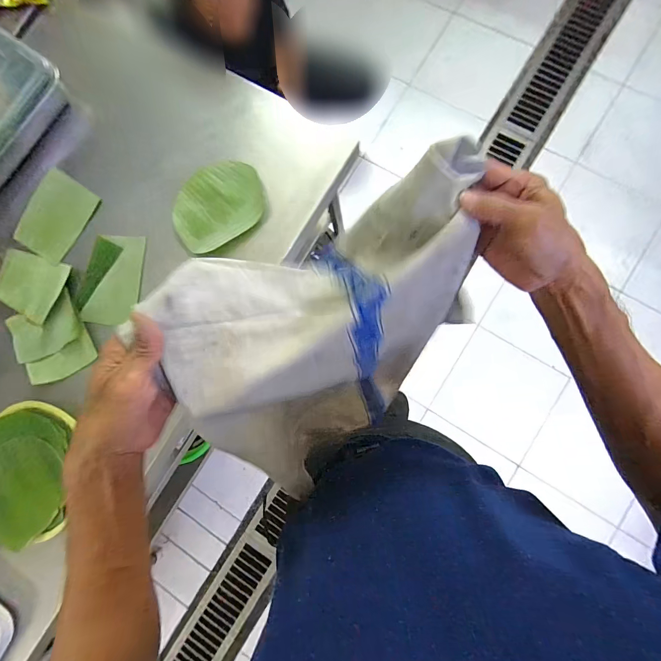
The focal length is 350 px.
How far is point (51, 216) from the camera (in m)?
0.719
